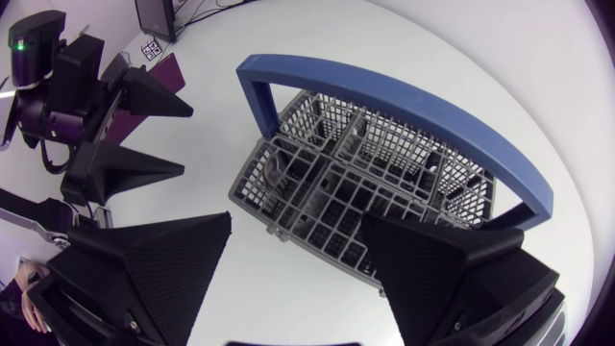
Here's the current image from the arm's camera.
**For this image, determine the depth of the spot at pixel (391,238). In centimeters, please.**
7.5 cm or so.

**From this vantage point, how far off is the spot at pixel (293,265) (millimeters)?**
It's 259 mm away.

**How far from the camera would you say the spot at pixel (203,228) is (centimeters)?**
Roughly 7.4 cm from the viewpoint.

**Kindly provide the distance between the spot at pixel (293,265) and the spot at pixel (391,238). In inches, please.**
~8.5 in

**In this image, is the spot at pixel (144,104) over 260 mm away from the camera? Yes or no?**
no

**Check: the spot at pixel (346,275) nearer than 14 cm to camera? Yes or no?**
no

